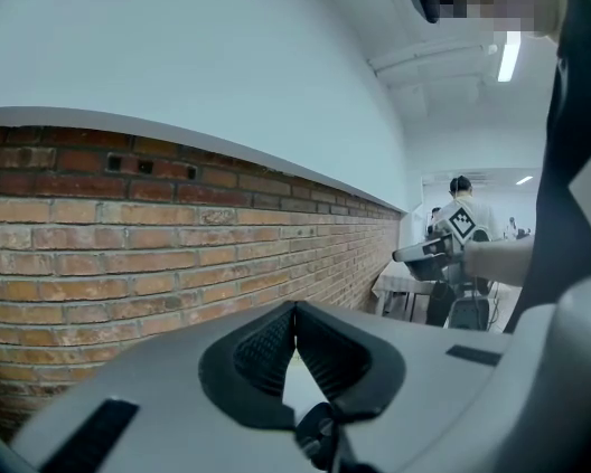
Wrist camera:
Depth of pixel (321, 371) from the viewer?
Around 0.081m.
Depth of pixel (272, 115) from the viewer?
Around 0.392m.
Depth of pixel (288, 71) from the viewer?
Around 0.410m.
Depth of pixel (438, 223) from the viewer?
Around 0.321m.
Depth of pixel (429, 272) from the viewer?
Around 0.325m.
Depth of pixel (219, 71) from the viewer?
Around 0.261m.
